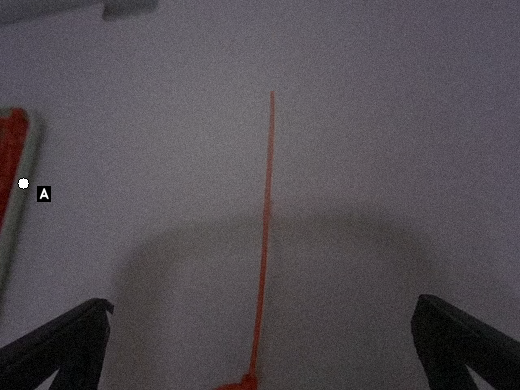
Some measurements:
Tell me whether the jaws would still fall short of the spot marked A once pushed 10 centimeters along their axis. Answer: Yes
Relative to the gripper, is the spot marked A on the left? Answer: Yes
